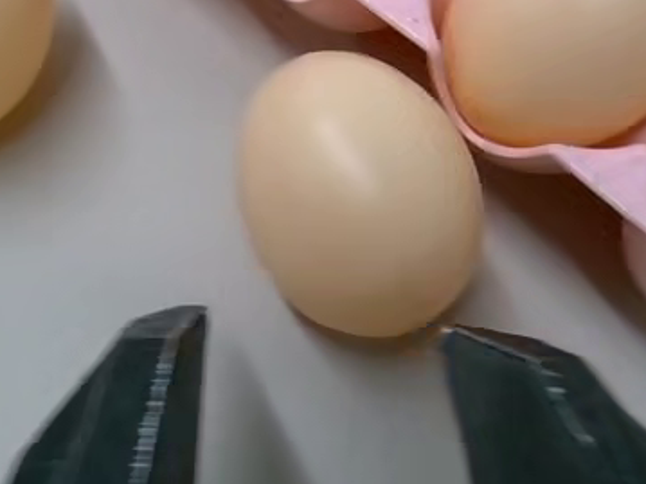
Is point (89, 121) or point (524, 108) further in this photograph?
point (89, 121)

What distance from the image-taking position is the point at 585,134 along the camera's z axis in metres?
0.117

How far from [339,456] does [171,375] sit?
50 millimetres

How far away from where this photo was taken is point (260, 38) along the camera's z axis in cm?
15.2

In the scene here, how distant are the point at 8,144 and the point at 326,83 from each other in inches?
2.70

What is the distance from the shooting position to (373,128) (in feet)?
0.350

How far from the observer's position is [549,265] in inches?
5.40

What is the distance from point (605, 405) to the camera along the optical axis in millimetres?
75

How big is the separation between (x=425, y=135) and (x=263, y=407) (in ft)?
0.169

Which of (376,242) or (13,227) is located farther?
(13,227)

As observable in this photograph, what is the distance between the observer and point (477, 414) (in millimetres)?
97

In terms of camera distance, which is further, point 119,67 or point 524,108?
point 119,67

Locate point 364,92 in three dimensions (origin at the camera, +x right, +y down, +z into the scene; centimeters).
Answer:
(0.6, -2.3, 11.2)

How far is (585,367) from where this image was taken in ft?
0.271

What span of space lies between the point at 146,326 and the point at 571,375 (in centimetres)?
5.2

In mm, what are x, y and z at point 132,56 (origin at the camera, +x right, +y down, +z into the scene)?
(-40, -38, 148)

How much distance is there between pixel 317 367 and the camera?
4.82 inches

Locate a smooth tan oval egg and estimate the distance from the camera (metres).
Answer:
[358,193], 0.102 metres
